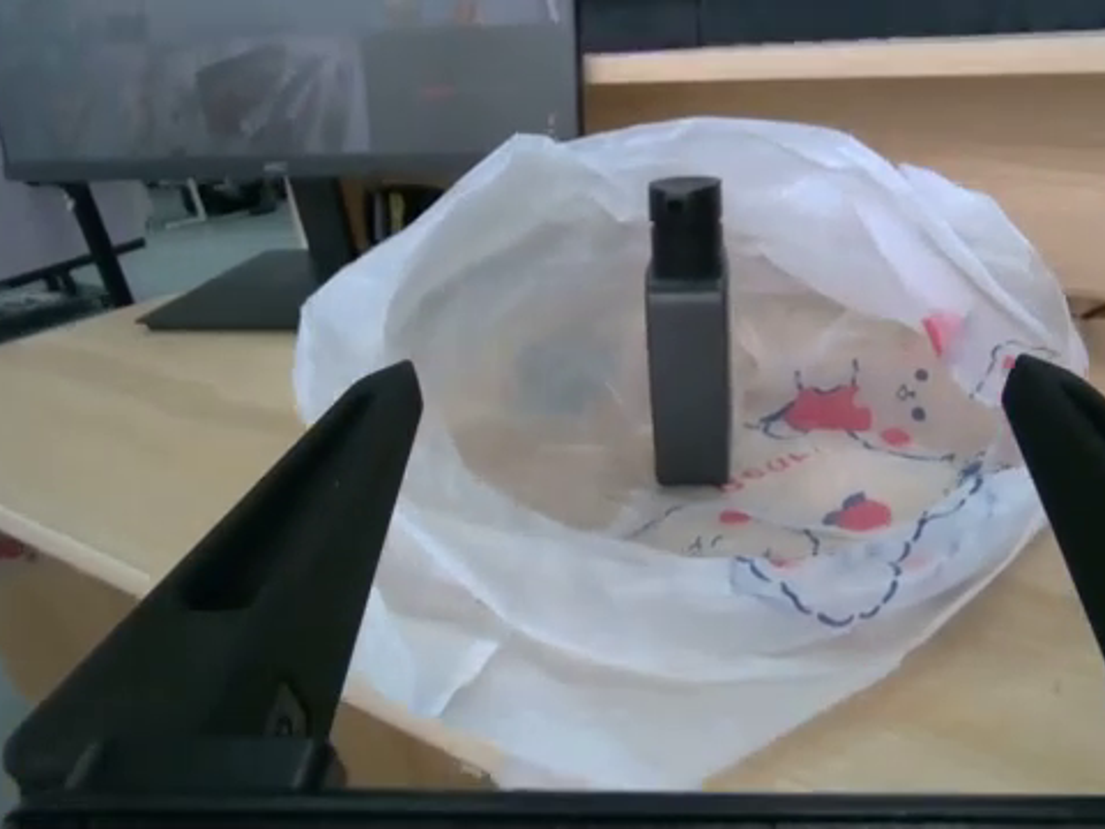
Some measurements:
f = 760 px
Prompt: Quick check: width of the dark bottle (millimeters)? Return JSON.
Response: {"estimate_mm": 35}

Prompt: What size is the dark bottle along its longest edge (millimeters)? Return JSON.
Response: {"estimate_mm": 138}

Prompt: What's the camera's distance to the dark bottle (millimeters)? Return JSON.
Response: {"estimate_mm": 321}

